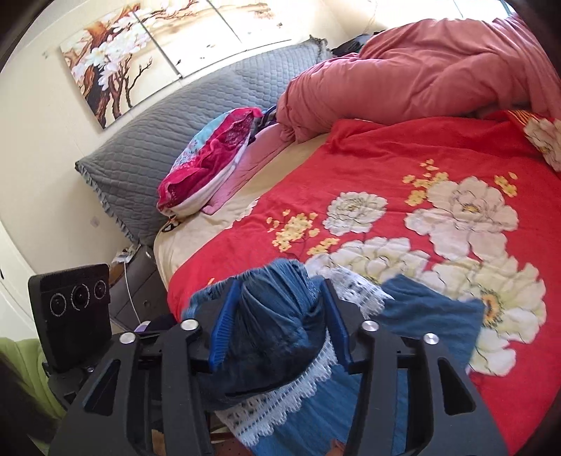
**Question:** Do you think the surface at (192, 146) or the surface at (347, 197) is closer to the camera?
[A] the surface at (347, 197)
[B] the surface at (192, 146)
**Answer:** A

**Question:** Would you say the surface at (102, 213) sits under 20 inches away from the camera?
[A] Yes
[B] No
**Answer:** B

**Question:** From where this photo was taken, how far away is the surface at (293, 310)?
[A] 6.7 inches
[B] 14.3 inches
[C] 9.8 inches
[D] 4.6 inches
**Answer:** D

**Question:** How distant is the surface at (293, 310) from the surface at (192, 146)?
[A] 17.4 inches
[B] 37.1 inches
**Answer:** B

**Question:** Please tell me the depth of the surface at (384, 231) as seen from the camera.
[A] 11.0 inches
[B] 5.4 inches
**Answer:** A

